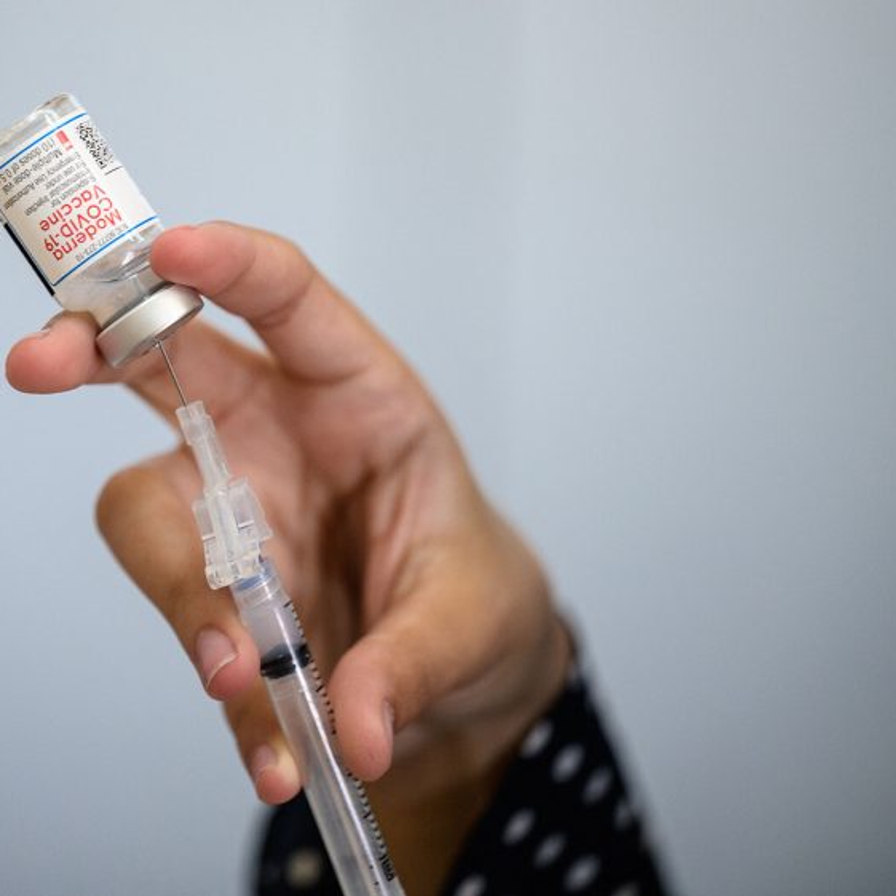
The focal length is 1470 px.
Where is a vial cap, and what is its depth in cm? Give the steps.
Position in the image: (147, 323)
Opposite edges: (101, 353), (197, 293)
Size in pixels = √((197 - 101)² + (353 - 293)²) = 113 px
True size ≈ 2.0 cm
Depth = focal length · true size / size in pixels = 1470 · 2.0 / 113 = 26.0 cm
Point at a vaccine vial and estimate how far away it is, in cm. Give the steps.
Position in the image: (82, 225)
Opposite edges: (15, 123), (155, 344)
Size in pixels = √((155 - 15)² + (344 - 123)²) = 262 px
True size ≈ 4.4 cm
Depth = focal length · true size / size in pixels = 1470 · 4.4 / 262 = 24.7 cm
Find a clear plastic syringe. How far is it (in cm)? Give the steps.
Position in the image: (281, 662)
Opposite edges: (166, 360), (372, 892)
Size in pixels = √((372 - 166)² + (892 - 360)²) = 570 px
True size ≈ 10.3 cm
Depth = focal length · true size / size in pixels = 1470 · 10.3 / 570 = 26.6 cm
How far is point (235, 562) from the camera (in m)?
0.257
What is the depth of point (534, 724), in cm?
33.4
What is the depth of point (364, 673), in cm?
25.8
